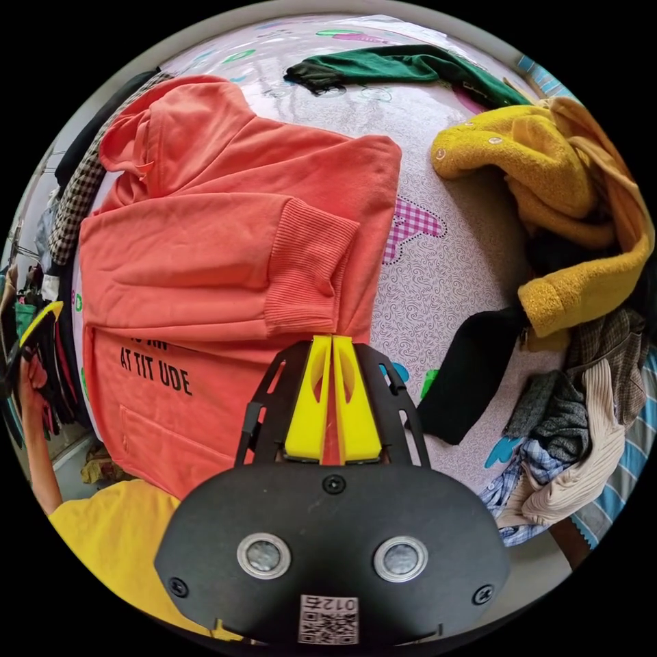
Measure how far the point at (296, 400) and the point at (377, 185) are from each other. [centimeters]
15.5 centimeters.
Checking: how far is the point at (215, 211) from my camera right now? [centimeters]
13.9 centimeters.
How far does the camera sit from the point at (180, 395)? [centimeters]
19.0 centimeters.
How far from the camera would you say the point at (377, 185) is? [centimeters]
11.8 centimeters.
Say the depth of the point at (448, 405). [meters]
0.179 meters.
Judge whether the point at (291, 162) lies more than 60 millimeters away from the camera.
Yes.
